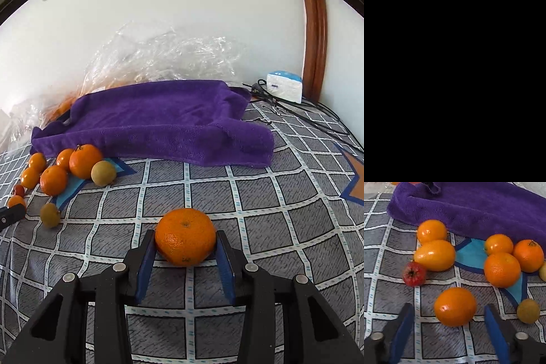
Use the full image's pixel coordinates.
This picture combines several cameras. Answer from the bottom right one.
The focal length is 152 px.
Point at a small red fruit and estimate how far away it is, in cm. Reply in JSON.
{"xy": [414, 274], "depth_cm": 13.0}
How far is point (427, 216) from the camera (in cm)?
18.6
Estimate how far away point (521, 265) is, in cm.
16.6
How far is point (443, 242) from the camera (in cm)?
14.8
